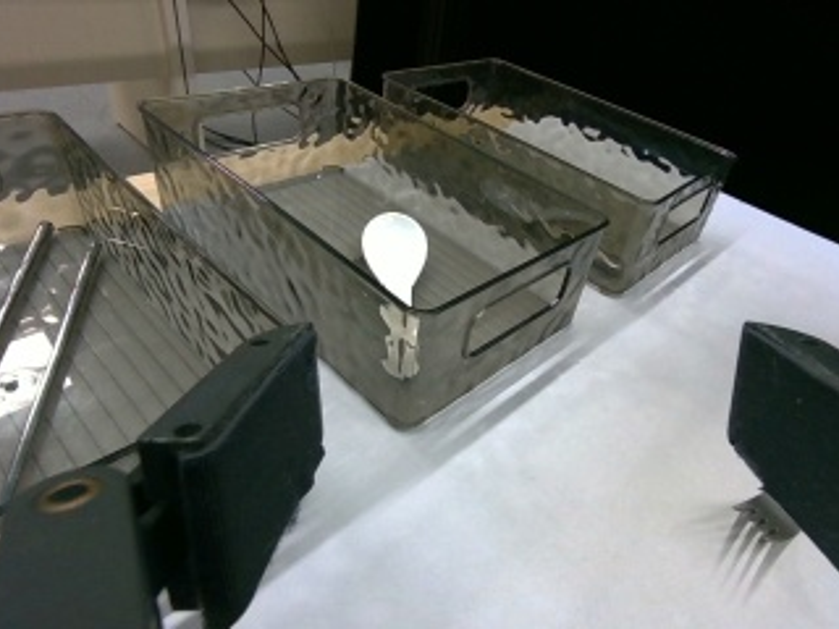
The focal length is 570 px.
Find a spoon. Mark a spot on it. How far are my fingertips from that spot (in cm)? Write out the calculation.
Where the fingertips would meet: pixel (533, 347), depth ≈ 11.2 cm
Spoon: pixel (394, 242), depth ≈ 37.1 cm
Ahead = object depth − fingertip depth = 37.1 − 11.2 = 25.9 cm
Right of the fingertips ≈ -6.6 cm
Down from the fingertips ≈ -5.3 cm
Straight-line distance = √(ahead² + right² + down²) = √(25.9² + (-6.6)² + (-5.3)²) = 27.2 cm
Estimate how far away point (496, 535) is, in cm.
24.2
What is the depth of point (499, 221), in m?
0.385
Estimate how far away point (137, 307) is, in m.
0.312
